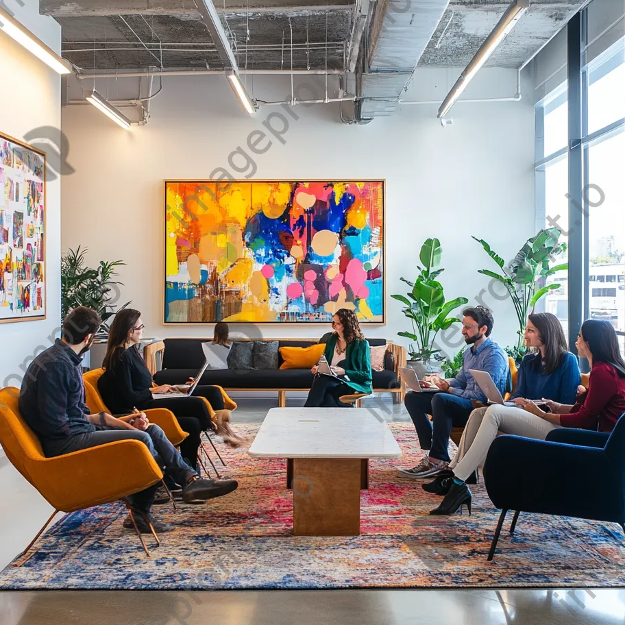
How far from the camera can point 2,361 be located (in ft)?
17.8

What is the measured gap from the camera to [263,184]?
27.7ft

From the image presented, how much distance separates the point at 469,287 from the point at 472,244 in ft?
1.86

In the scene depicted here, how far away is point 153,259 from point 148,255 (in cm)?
9

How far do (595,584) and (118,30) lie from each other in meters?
7.22

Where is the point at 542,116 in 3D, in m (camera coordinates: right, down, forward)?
(3.05, -2.60, 8.47)

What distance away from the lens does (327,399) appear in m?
5.63

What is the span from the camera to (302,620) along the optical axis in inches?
103

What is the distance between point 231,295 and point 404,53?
3.79 metres

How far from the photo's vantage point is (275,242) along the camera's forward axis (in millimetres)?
8422

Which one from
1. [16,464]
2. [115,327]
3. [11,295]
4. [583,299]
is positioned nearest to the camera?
[16,464]

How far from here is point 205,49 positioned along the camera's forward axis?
7.97m

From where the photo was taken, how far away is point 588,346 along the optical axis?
11.3ft

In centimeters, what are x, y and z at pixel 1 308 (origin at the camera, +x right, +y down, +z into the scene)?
(-260, -4, 536)

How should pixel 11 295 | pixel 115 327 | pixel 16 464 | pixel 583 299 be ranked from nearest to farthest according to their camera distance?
pixel 16 464 → pixel 115 327 → pixel 11 295 → pixel 583 299

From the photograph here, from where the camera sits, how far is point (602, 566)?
315 centimetres

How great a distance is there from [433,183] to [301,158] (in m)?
1.79

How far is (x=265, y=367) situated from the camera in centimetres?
790

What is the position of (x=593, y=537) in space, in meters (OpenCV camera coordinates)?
(1.54, 1.24, 3.54)

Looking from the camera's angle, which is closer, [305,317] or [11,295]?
[11,295]

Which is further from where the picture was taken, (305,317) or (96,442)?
(305,317)

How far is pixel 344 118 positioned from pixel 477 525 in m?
6.02

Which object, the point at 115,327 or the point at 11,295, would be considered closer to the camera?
the point at 115,327
